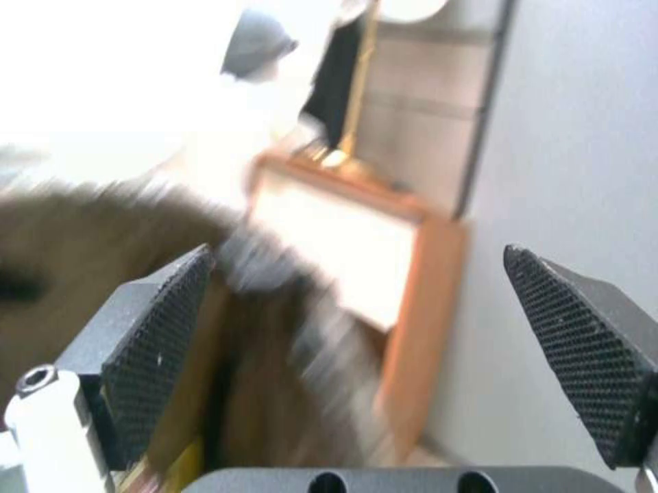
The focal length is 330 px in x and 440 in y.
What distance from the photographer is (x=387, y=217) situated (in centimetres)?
50.7

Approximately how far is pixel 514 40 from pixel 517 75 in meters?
0.056

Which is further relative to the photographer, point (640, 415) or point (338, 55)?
point (338, 55)

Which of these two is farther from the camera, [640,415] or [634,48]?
[634,48]

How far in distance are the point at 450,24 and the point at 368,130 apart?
0.267 metres

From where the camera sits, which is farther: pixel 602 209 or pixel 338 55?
pixel 338 55

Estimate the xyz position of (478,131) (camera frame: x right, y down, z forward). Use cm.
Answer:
(32.6, -19.0, 73.0)

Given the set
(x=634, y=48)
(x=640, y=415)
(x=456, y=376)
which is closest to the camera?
(x=640, y=415)

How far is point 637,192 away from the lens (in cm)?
56.6

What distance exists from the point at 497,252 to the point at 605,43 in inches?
13.20

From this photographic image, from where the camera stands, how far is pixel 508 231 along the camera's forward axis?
2.284ft

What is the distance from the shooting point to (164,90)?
1.438ft

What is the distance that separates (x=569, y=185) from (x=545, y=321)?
0.664 metres

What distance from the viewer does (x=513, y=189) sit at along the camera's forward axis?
0.689m

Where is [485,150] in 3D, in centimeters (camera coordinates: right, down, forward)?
(33.9, -15.6, 72.2)

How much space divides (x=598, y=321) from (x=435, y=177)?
75.0 cm

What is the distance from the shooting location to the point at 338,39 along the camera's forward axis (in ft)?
2.824

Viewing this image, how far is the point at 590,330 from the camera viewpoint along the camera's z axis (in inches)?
3.24

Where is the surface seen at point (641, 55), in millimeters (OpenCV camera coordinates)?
(527, -242, 560)

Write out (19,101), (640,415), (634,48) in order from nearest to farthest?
1. (640,415)
2. (19,101)
3. (634,48)

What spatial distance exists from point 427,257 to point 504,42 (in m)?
0.424

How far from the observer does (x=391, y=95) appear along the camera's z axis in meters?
0.858

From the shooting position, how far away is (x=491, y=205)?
2.357 feet
